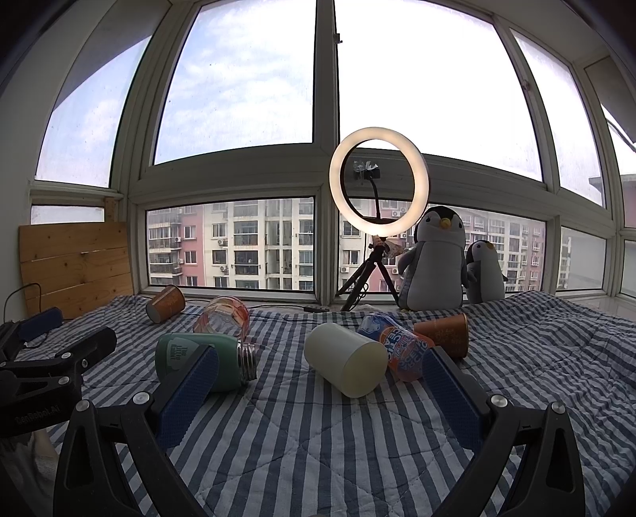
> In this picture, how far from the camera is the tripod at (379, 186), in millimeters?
584
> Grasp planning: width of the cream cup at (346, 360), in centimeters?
6.7
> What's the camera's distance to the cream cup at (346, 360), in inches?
9.8
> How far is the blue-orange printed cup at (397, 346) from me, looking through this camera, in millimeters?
288
